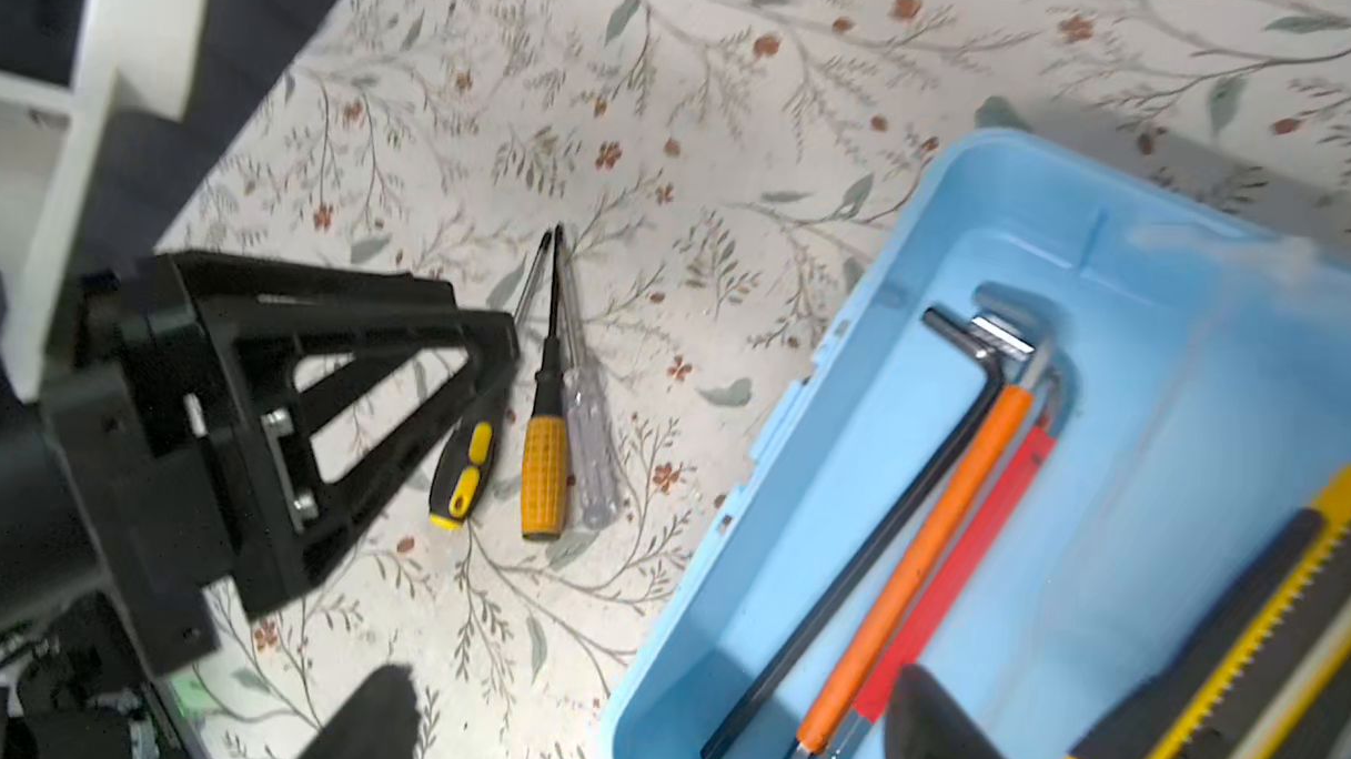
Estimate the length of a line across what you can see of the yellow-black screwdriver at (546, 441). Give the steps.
Physical size ≈ 13.1 cm
Edge pixels: (542, 540), (553, 275)
Apparent size = √((553 − 542)² + (540 − 275)²) = 265 px
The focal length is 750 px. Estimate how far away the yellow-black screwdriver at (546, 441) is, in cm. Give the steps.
Distance from the camera = focal length × physical size / apparent size = 750 × 13.1 / 265 = 37.1 cm
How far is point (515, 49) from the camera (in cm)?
48.6
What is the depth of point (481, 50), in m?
0.498
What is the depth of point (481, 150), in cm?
46.9
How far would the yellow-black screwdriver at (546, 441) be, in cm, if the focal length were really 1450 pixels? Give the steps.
Distance from the camera = focal length × physical size / apparent size = 1450 × 13.1 / 265 = 71.7 cm
